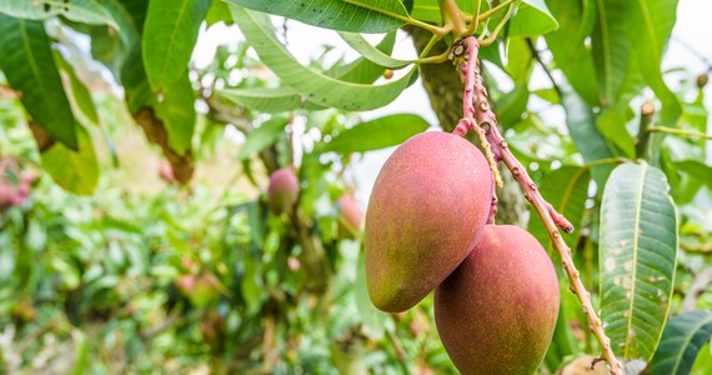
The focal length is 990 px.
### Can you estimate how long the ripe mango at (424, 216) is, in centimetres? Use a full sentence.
The longest visible dimension of the ripe mango at (424, 216) is 11.4 cm.

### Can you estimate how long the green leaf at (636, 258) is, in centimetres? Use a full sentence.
The longest visible dimension of the green leaf at (636, 258) is 13.3 cm.

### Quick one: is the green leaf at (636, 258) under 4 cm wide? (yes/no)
No

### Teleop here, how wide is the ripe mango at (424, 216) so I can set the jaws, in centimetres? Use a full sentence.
The width of the ripe mango at (424, 216) is 6.9 cm.

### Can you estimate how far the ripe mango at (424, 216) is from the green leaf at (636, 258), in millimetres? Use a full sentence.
The green leaf at (636, 258) and the ripe mango at (424, 216) are 187 mm apart.

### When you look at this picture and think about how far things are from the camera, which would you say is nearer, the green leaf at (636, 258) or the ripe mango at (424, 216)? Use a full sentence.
Of the green leaf at (636, 258) and the ripe mango at (424, 216), nearest the camera position is the ripe mango.

